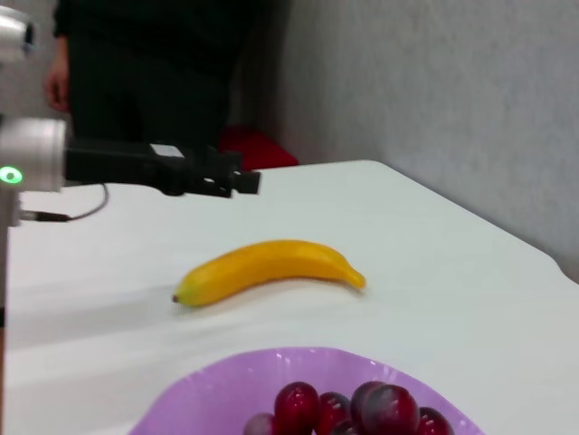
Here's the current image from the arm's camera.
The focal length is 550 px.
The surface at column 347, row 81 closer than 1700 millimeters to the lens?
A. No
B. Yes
B
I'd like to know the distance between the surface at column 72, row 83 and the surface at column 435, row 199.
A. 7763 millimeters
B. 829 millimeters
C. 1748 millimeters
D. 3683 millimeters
B
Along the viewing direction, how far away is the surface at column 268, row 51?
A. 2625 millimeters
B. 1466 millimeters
B
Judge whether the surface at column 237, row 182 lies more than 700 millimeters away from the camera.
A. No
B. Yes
A
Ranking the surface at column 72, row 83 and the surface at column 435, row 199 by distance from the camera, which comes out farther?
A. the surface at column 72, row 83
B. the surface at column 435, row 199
A
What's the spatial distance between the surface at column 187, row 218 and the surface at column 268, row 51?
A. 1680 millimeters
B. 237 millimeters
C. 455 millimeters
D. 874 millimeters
D
